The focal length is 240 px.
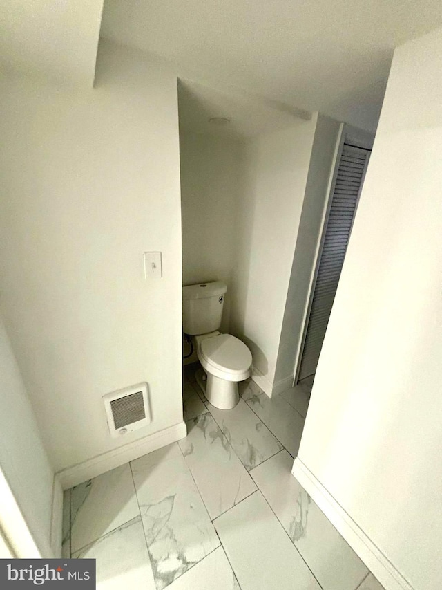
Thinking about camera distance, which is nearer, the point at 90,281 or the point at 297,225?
the point at 90,281

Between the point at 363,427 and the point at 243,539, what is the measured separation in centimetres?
75

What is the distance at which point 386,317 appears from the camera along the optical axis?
861 millimetres

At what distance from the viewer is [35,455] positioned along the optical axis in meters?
0.98

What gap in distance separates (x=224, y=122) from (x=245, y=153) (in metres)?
0.39

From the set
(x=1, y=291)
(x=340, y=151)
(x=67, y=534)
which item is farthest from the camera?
(x=340, y=151)

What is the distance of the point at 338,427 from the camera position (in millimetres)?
1098

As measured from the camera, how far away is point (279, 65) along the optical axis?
891mm

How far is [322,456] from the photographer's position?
1.20 meters

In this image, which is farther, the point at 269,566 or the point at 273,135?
the point at 273,135

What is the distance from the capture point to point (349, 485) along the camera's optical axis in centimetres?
108

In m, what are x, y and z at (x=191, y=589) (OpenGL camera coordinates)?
(-0.11, -1.15, -0.94)

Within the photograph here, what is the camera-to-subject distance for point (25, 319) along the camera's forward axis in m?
0.94

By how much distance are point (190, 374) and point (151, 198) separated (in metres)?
1.54

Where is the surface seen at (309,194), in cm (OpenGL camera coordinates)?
(51, 58, -139)

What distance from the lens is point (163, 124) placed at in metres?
0.96

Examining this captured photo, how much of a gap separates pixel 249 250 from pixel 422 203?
1.19 meters

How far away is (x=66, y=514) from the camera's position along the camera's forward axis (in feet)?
3.80

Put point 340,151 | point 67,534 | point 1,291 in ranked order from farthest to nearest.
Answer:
point 340,151
point 67,534
point 1,291

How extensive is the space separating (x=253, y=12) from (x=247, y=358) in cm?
157

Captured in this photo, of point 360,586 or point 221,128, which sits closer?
point 360,586

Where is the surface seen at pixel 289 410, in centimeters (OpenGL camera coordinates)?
(51, -86, -179)

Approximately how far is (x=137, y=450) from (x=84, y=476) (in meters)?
0.27
